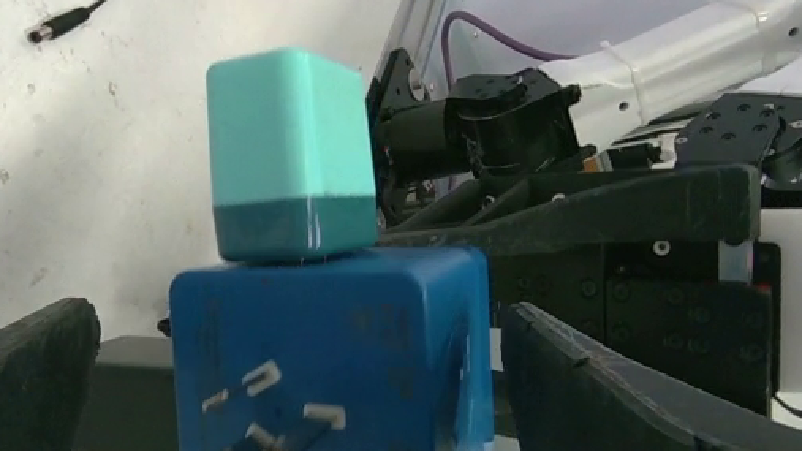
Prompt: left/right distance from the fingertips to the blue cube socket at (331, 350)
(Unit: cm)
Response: 0.7 centimetres to the right

